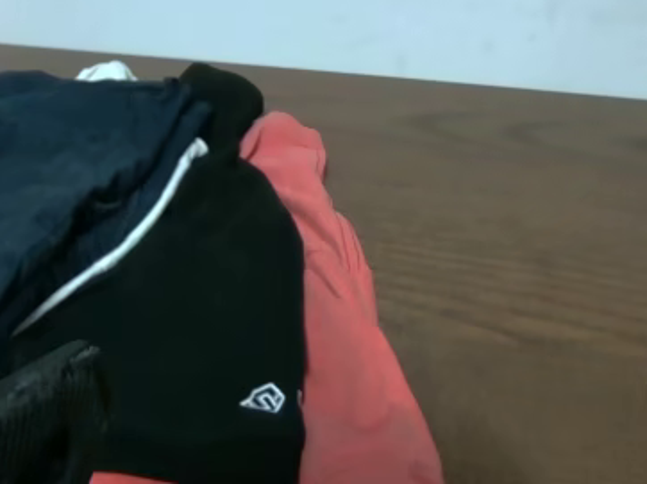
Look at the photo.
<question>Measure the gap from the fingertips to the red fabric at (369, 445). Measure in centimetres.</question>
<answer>16.7 centimetres</answer>
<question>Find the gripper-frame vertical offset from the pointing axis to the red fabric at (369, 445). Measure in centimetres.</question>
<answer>13.9 centimetres down</answer>
